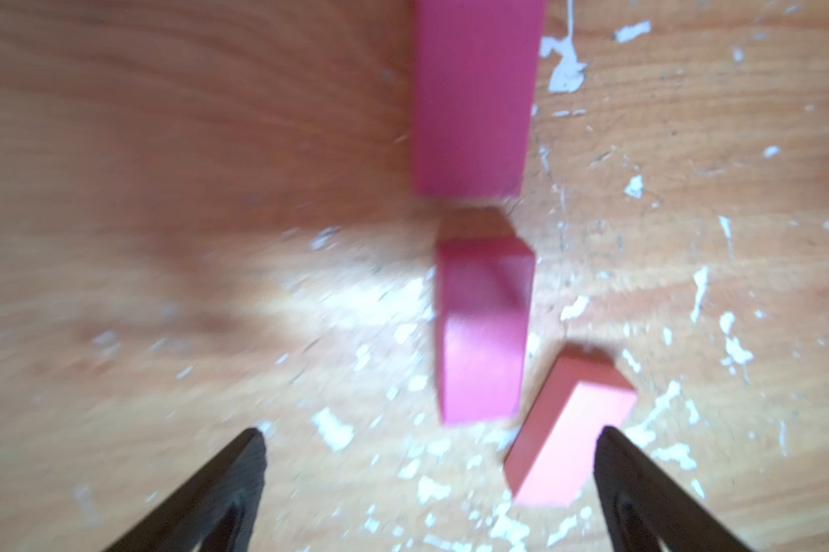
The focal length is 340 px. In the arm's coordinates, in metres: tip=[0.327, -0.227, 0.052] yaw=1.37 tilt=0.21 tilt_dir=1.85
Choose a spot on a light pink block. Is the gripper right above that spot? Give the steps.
Light pink block: at (587, 398)
Spot straight below the gripper: (413, 367)
Offset right in the picture ≈ 0.061 m
Offset up in the picture ≈ -0.011 m
Picture right, in the arm's axes = (cos(yaw), sin(yaw)) = (cos(1.37), sin(1.37)) = (0.199, 0.980)
Picture up, in the arm's axes = (-sin(yaw), cos(yaw)) = (-0.980, 0.199)
Move = offset right * picture right + offset up * picture up = 0.061 * (0.199, 0.980) + (-0.011) * (-0.980, 0.199) = (0.023, 0.058) m
New position = tip + move = (0.327, -0.227) + (0.023, 0.058) = (0.350, -0.169) m
Length of the move = sqrt(0.023^2 + 0.058^2) = 0.062 m
Lined up (within 0.02 m)? 0.062 >= 0.02, so no
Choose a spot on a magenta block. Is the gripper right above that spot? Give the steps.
Magenta block: at (479, 8)
Spot straight below the gripper: (413, 367)
Offset right in the picture ≈ 0.014 m
Offset up in the picture ≈ 0.101 m
Picture right, in the arm's axes = (cos(yaw), sin(yaw)) = (cos(1.37), sin(1.37)) = (0.199, 0.980)
Picture up, in the arm's axes = (-sin(yaw), cos(yaw)) = (-0.980, 0.199)
Move = offset right * picture right + offset up * picture up = 0.014 * (0.199, 0.980) + 0.101 * (-0.980, 0.199) = (-0.096, 0.034) m
New position = tip + move = (0.327, -0.227) + (-0.096, 0.034) = (0.231, -0.193) m
Length of the move = sqrt((-0.096)^2 + 0.034^2) = 0.102 m
Lined up (within 0.02 m)? 0.102 >= 0.02, so no
